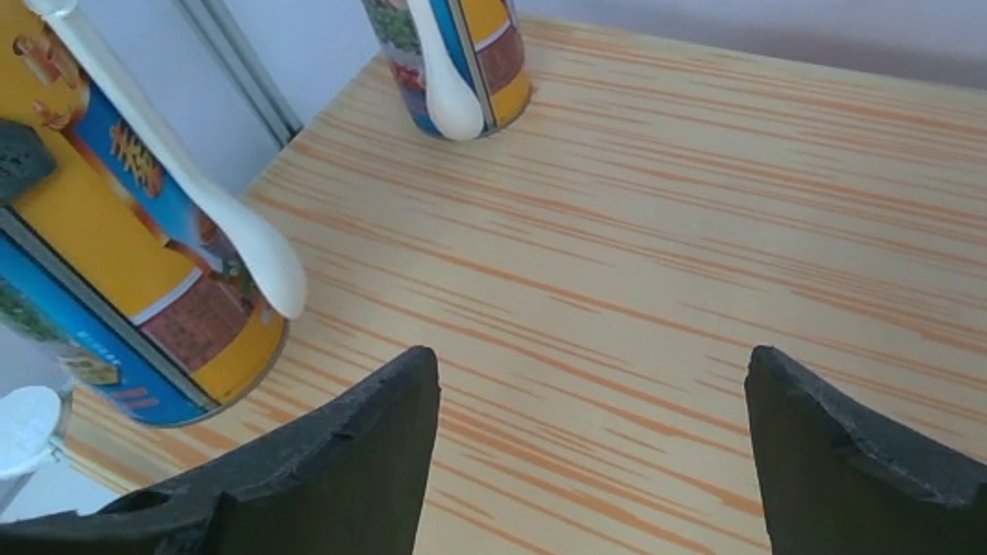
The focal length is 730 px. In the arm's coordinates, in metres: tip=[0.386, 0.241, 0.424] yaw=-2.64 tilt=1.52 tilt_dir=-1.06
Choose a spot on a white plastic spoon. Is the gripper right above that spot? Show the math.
White plastic spoon: pixel (455, 112)
Where the gripper would land: (645, 518)
Gap right in the picture ≈ -0.077 m
Gap up in the picture ≈ 0.180 m
Picture right, in the arm's axes = (cos(yaw), sin(yaw)) = (cos(-2.64), sin(-2.64)) = (-0.877, -0.481)
Picture up, in the arm's axes = (-sin(yaw), cos(yaw)) = (0.481, -0.877)
Move = gap right * picture right + gap up * picture up = -0.077 * (-0.877, -0.481) + 0.180 * (0.481, -0.877) = (0.154, -0.121) m
Goal = tip + move = (0.386, 0.241) + (0.154, -0.121) = (0.540, 0.120) m
Distance to move = sqrt(0.154^2 + (-0.121)^2) = 0.196 m
Lined up (within 0.02 m)? 0.196 >= 0.02, so no
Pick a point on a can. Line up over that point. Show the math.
Can: pixel (121, 279)
Where the gripper would land: (645, 518)
Gap right in the picture ≈ -0.133 m
Gap up in the picture ≈ 0.042 m
Picture right, in the arm's axes = (cos(yaw), sin(yaw)) = (cos(-2.64), sin(-2.64)) = (-0.877, -0.481)
Picture up, in the arm's axes = (-sin(yaw), cos(yaw)) = (0.481, -0.877)
Move = gap right * picture right + gap up * picture up = -0.133 * (-0.877, -0.481) + 0.042 * (0.481, -0.877) = (0.137, 0.027) m
Goal = tip + move = (0.386, 0.241) + (0.137, 0.027) = (0.523, 0.268) m
Distance to move = sqrt(0.137^2 + 0.027^2) = 0.140 m
Lined up already (within 0.02 m)? 0.140 >= 0.02, so no
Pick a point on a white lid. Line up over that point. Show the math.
White lid: pixel (30, 409)
Where the gripper would land: (645, 518)
Gap right in the picture ≈ -0.238 m
Gap up in the picture ≈ 0.050 m
Picture right, in the arm's axes = (cos(yaw), sin(yaw)) = (cos(-2.64), sin(-2.64)) = (-0.877, -0.481)
Picture up, in the arm's axes = (-sin(yaw), cos(yaw)) = (0.481, -0.877)
Move = gap right * picture right + gap up * picture up = -0.238 * (-0.877, -0.481) + 0.050 * (0.481, -0.877) = (0.233, 0.071) m
Goal = tip + move = (0.386, 0.241) + (0.233, 0.071) = (0.619, 0.312) m
Distance to move = sqrt(0.233^2 + 0.071^2) = 0.244 m
Lined up already (within 0.02 m)? 0.244 >= 0.02, so no
